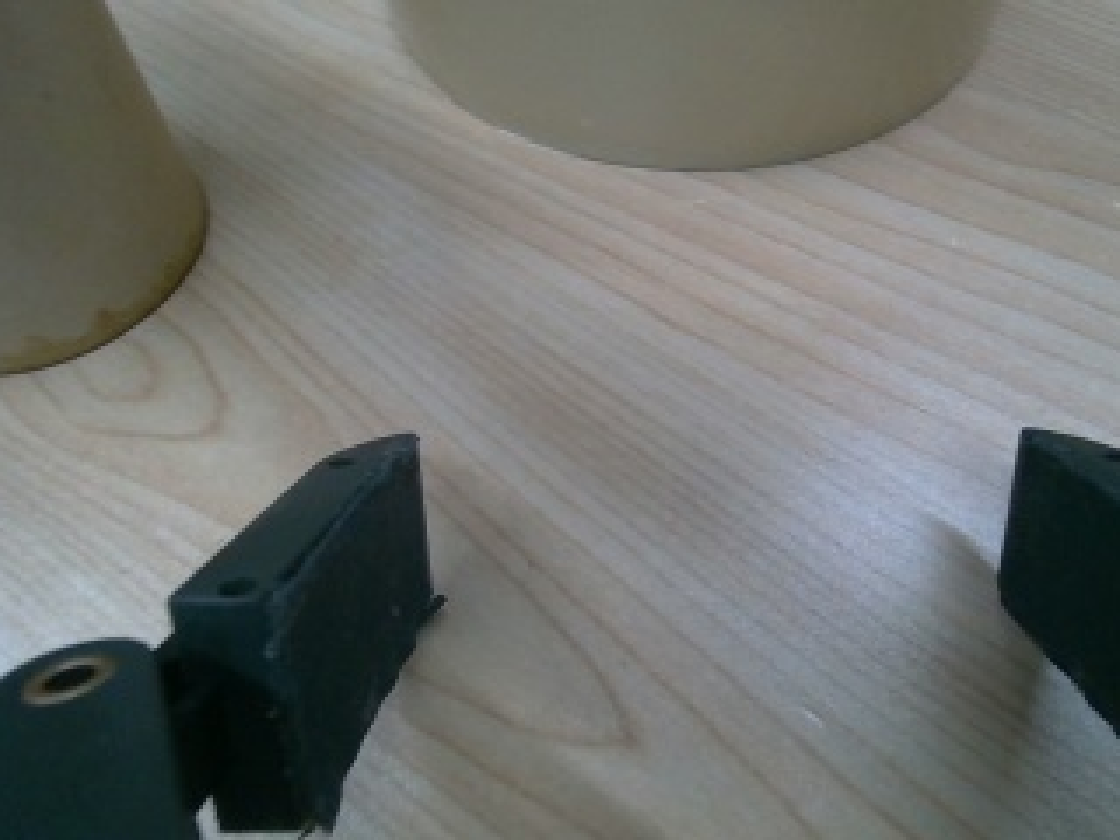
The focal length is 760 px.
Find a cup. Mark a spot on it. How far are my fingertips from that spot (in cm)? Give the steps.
Where the fingertips would meet: pixel (709, 463), depth ≈ 11.2 cm
Cup: pixel (649, 82), depth ≈ 12.6 cm
Ahead = object depth − fingertip depth = 12.6 − 11.2 = 1.4 cm
Right of the fingertips ≈ -0.9 cm
Down from the fingertips ≈ -6.2 cm
Distance = √(ahead² + right² + down²) = √(1.4² + (-0.9)² + (-6.2)²) = 6.4 cm
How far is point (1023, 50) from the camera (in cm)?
15.7
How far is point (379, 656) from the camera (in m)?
0.073
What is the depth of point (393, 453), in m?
0.078
